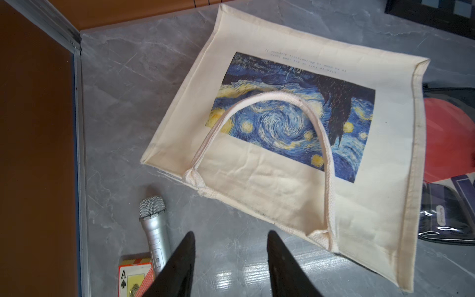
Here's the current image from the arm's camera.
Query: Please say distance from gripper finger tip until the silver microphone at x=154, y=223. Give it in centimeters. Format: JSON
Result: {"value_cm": 26.2}
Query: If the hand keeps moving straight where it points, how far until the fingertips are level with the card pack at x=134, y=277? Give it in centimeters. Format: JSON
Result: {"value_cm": 10.7}
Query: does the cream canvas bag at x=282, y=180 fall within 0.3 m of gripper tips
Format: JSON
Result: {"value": true}
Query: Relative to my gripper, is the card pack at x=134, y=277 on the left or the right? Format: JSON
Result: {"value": "left"}
